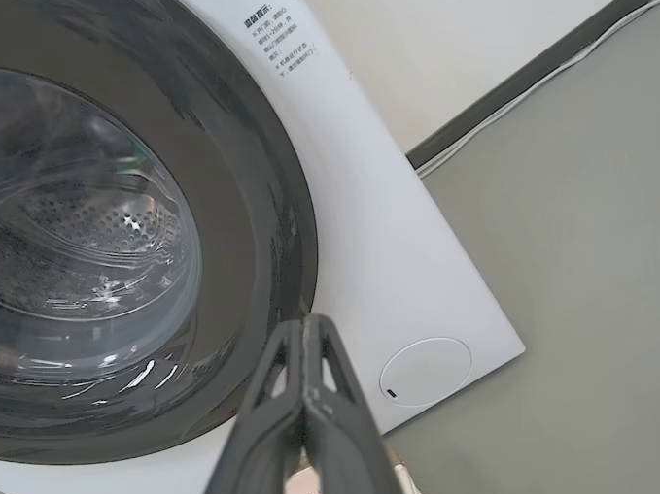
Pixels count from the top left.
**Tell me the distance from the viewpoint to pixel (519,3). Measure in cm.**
Somewhere near 98.9 centimetres.

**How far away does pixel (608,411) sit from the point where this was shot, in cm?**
Maybe 53.7 centimetres.

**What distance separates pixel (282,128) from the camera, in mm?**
Looks like 364 millimetres.

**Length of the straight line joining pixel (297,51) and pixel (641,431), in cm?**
Best guess: 51.3 centimetres.

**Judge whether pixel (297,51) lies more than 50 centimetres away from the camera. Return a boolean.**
false

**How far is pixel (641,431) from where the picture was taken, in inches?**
Its depth is about 19.8 inches.

